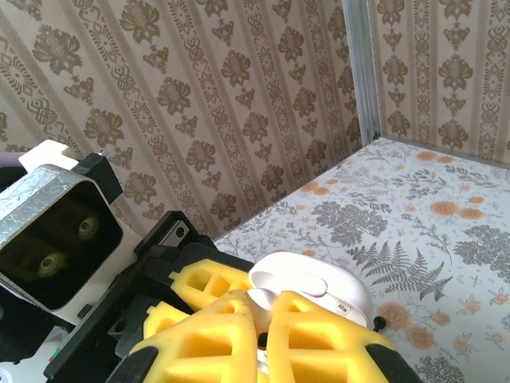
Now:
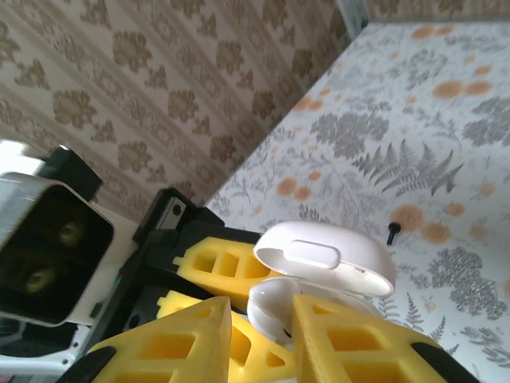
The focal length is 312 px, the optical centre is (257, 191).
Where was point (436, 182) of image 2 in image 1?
[425, 288]
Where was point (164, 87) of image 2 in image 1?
[191, 134]
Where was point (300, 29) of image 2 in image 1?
[321, 123]
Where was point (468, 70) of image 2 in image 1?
[463, 196]
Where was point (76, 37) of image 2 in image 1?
[132, 71]
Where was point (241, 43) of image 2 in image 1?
[269, 120]
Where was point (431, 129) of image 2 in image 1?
[425, 238]
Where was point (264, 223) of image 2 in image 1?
hidden
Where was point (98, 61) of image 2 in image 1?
[142, 95]
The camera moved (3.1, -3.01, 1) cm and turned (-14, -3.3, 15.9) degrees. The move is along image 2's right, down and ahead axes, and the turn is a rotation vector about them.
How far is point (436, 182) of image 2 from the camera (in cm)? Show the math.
Match in image 1: (425, 288)
Lens distortion: small
Without the rotation = (425, 288) rotated by (14, 3.3, -15.9) degrees = (454, 160)
Parallax in y = 160 - 182 = -22 px
Pixels from centre = 160 - 191 = -31 px
Depth = (focal length * move down - pixels from centre * move ahead) / parallax = (312 * (-3.01) - (-31) * 1) / (-22) = (-939.12 - (-31)) / (-22) = -908.12 / (-22) = 41.3 cm
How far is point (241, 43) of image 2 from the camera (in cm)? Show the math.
Match in image 1: (269, 120)
Lens distortion: small
Without the rotation = (269, 120) rotated by (14, 3.3, -15.9) degrees = (256, 31)
Parallax in x = 256 - 241 = 15 px
Pixels from centre = 256 - 257 = -1 px
Depth = (focal length * move right - pixels from centre * move ahead) / parallax = (312 * 3.1 - (-1) * 1) / 15 = (967.2 - (-1)) / 15 = 968.2 / 15 = 64.5 cm
